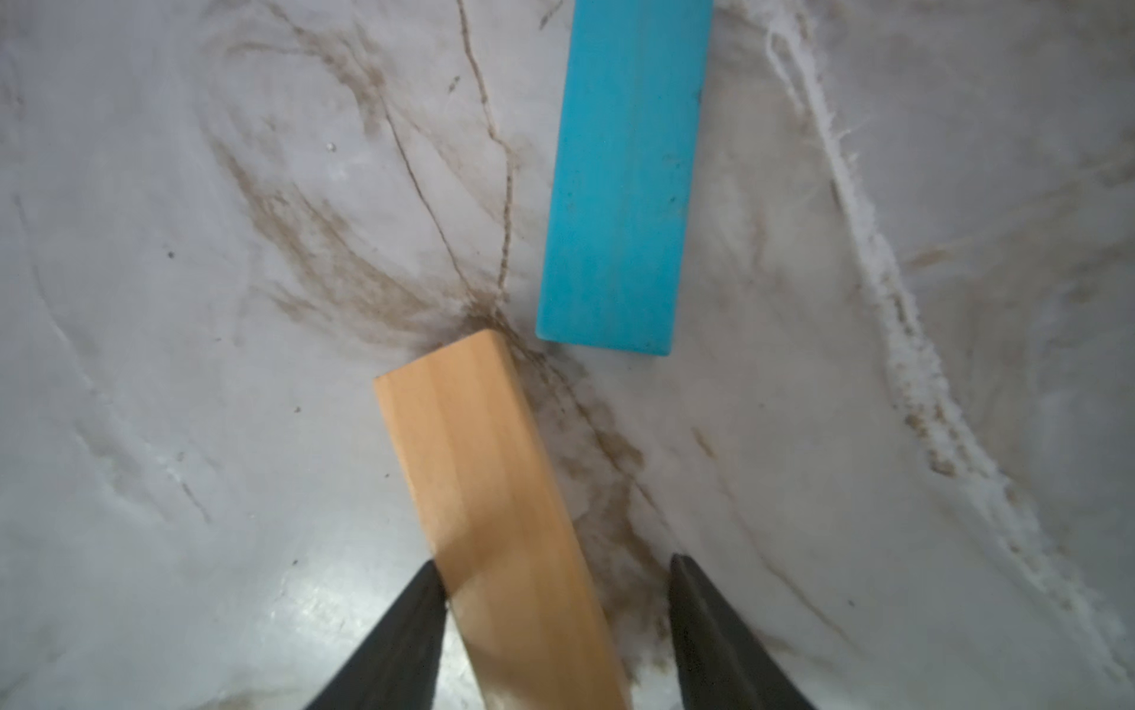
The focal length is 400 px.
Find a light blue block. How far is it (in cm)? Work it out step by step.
Pixel: (640, 42)
Edges: (556, 161), (690, 178)
Apparent size = √((690 - 556)² + (178 - 161)²) = 135 px
True size ≈ 2.8 cm
Depth = focal length × true size / apparent size = 400 × 2.8 / 135 = 8.3 cm
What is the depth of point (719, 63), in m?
0.10
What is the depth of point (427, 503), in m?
0.08
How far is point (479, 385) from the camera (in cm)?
8.3
